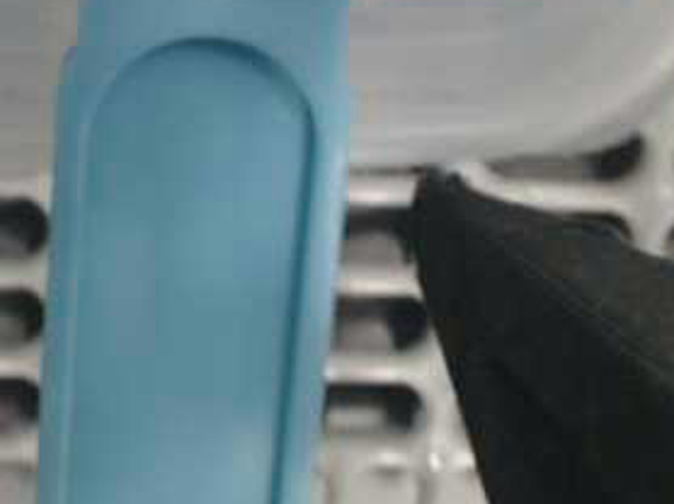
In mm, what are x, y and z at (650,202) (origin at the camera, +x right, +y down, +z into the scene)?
(45, -7, 227)

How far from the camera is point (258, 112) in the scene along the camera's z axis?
4.95 inches

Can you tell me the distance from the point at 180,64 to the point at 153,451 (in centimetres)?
3.4

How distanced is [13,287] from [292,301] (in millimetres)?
97

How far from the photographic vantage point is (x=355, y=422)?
239 mm

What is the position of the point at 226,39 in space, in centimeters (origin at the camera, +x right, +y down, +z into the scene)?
(-0.9, -1.7, 12.3)

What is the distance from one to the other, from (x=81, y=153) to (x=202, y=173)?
1.0 cm

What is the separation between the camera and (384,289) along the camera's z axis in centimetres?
22.8

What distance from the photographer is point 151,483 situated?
135 mm

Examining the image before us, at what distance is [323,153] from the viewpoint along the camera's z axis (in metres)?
0.127

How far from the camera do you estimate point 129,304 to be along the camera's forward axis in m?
0.130

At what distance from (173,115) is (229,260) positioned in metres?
0.014

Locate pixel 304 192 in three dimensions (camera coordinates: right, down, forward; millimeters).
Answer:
(-3, -5, 128)

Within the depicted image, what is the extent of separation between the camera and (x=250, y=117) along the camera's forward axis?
12.6 centimetres

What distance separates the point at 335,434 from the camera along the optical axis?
23.8 centimetres

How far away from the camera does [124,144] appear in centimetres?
12.5

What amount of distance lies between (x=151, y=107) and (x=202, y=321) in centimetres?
1.9
